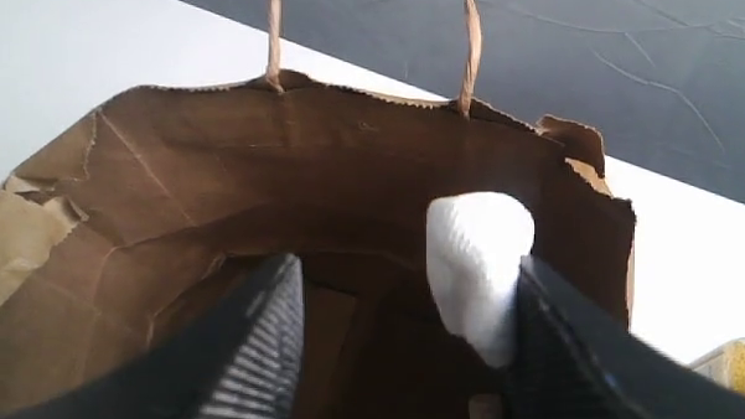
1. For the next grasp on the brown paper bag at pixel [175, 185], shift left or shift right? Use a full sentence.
To grasp the brown paper bag, the jaws have to slide left.
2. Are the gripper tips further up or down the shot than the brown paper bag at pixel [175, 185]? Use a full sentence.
The gripper tips are further down in the shot.
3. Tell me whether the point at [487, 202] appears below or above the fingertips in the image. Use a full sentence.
In the image, the point at [487, 202] is above the fingertips.
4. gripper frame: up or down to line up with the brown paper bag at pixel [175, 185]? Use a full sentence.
In the gripper's frame, pointing straight at the brown paper bag at pixel [175, 185] requires the gripper to move down.
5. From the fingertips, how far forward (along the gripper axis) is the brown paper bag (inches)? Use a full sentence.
The along-axis distance from the fingertips to the brown paper bag works out to 6.3 inches.
